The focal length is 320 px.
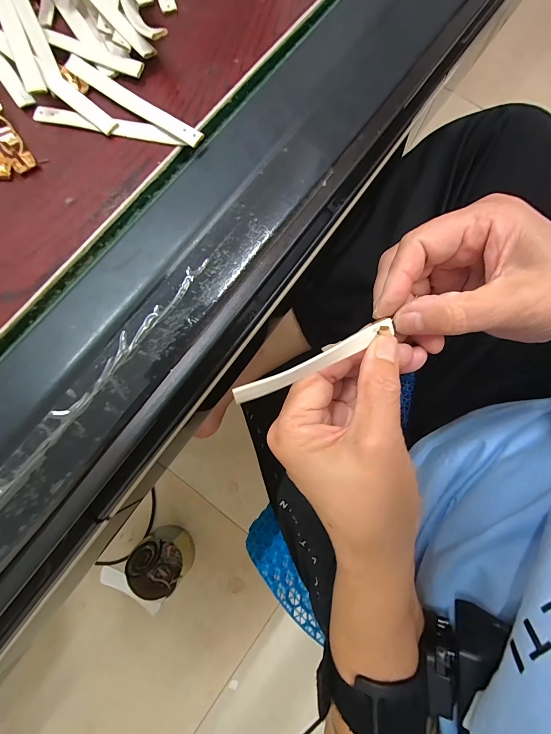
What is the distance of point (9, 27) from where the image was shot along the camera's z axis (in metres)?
0.186

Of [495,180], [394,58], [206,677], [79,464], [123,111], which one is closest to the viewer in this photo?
[79,464]

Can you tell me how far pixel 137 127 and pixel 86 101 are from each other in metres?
0.032

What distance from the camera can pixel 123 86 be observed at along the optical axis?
0.192 metres

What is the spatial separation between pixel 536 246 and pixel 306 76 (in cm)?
17.2

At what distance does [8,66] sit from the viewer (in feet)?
0.614

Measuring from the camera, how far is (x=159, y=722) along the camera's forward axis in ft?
2.496

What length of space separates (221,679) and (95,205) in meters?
1.026

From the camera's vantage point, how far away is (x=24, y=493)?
154 mm

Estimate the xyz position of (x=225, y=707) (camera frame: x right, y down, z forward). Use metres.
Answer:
(-0.118, 0.812, 0.770)

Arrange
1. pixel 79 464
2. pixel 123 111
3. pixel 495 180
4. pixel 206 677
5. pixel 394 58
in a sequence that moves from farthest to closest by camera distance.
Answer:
pixel 206 677 → pixel 495 180 → pixel 394 58 → pixel 123 111 → pixel 79 464

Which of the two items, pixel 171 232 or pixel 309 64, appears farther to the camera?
pixel 309 64

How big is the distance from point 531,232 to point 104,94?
248 millimetres

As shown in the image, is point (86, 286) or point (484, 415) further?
point (484, 415)

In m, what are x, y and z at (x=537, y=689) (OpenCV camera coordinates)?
(0.103, 0.127, 0.127)

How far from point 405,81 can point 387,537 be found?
11.28 inches

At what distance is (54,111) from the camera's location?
18.8 cm

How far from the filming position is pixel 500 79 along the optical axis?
115.2 cm

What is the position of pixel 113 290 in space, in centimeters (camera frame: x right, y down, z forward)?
(-8.6, -4.1, 17.1)

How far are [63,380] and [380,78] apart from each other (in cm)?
27.6

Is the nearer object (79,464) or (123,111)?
(79,464)

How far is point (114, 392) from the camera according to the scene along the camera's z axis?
0.540ft

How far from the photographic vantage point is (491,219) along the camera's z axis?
160mm
